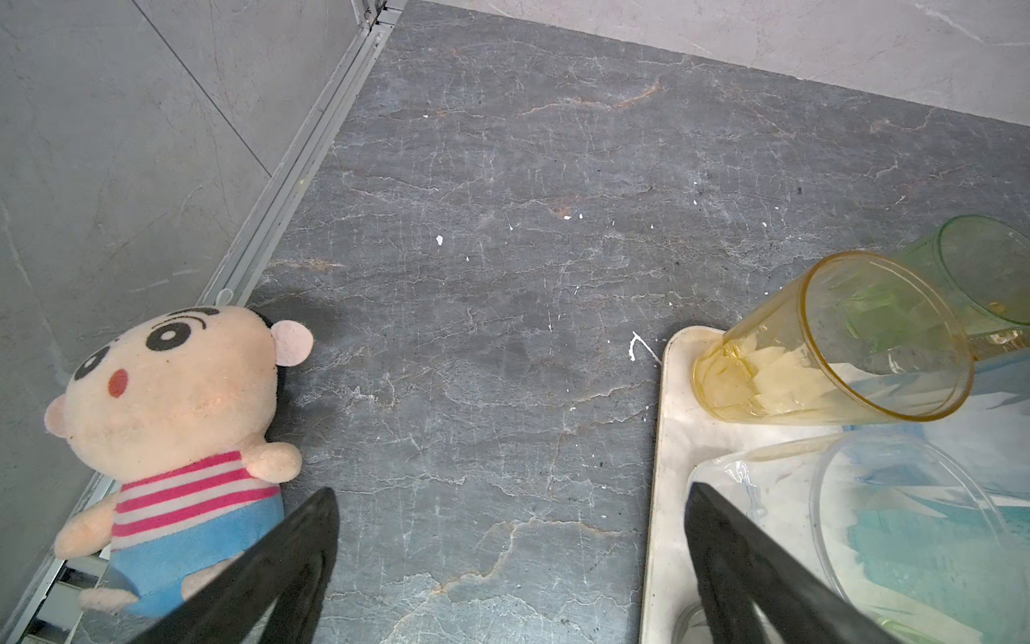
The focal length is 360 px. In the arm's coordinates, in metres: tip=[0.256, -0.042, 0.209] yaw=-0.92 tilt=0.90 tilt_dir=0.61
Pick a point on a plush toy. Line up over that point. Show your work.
Plush toy: at (162, 412)
Going straight down, the gripper lands at: (502, 494)
Gap right in the image ≈ -0.196 m
Gap up in the image ≈ 0.043 m
Image right, in the arm's axes = (cos(yaw), sin(yaw)) = (cos(-0.92), sin(-0.92)) = (0.606, -0.796)
Image up, in the arm's axes = (-sin(yaw), cos(yaw)) = (0.796, 0.606)
Move = gap right * image right + gap up * image up = -0.196 * (0.606, -0.796) + 0.043 * (0.796, 0.606) = (-0.085, 0.182) m
Target = tip + move = (0.256, -0.042) + (-0.085, 0.182) = (0.171, 0.140) m
Distance to move = sqrt((-0.085)^2 + 0.182^2) = 0.201 m
Lined up before moving (within 0.02 m)? 0.201 >= 0.02, so no
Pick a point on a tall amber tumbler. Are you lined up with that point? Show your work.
Tall amber tumbler: at (802, 367)
Going straight down, the gripper lands at: (502, 494)
Gap right in the image ≈ 0.150 m
Gap up in the image ≈ 0.055 m
Image right, in the arm's axes = (cos(yaw), sin(yaw)) = (cos(-0.92), sin(-0.92)) = (0.606, -0.796)
Image up, in the arm's axes = (-sin(yaw), cos(yaw)) = (0.796, 0.606)
Move = gap right * image right + gap up * image up = 0.150 * (0.606, -0.796) + 0.055 * (0.796, 0.606) = (0.135, -0.086) m
Target = tip + move = (0.256, -0.042) + (0.135, -0.086) = (0.391, -0.128) m
Distance to move = sqrt(0.135^2 + (-0.086)^2) = 0.160 m
Lined up (within 0.02 m)? 0.160 >= 0.02, so no
